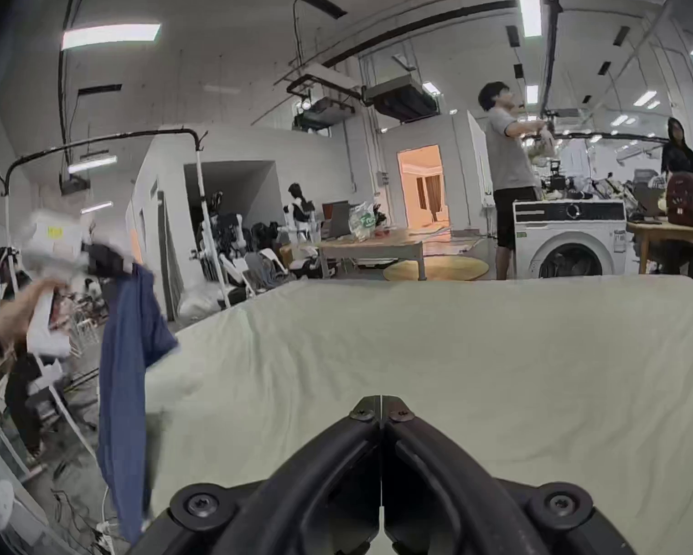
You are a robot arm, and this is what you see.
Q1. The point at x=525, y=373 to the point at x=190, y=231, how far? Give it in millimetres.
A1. around 4298 mm

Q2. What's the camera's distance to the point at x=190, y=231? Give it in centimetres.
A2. around 355.5 cm

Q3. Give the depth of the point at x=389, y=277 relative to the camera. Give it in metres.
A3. around 1.793 m

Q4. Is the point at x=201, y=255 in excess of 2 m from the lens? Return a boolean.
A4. true

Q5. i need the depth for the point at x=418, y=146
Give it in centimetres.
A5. around 565.0 cm

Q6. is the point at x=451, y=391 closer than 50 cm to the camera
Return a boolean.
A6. true

